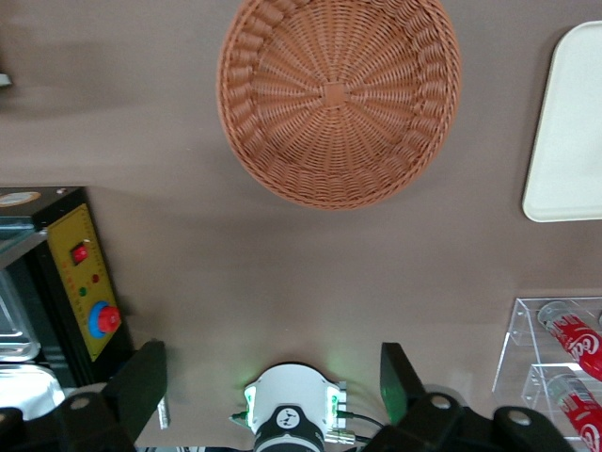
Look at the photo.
What's the camera's distance to the black control box at (85, 292) in cm?
Maybe 56 centimetres.

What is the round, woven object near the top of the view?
A wicker basket

How far does the camera sit from point (370, 429) in cm?
That's 78 centimetres.

Find the distance between point (449, 128) and the camera. (Unit: cm)
I'd estimate 45 centimetres.

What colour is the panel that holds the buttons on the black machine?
The panel is yellow.

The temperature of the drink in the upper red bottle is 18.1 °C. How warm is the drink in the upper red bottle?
18.1 °C

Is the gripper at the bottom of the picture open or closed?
The gripper is open, with its two fingers spread well apart.

closest to cam between point (316, 132) and point (164, 291)?
Looks like point (316, 132).

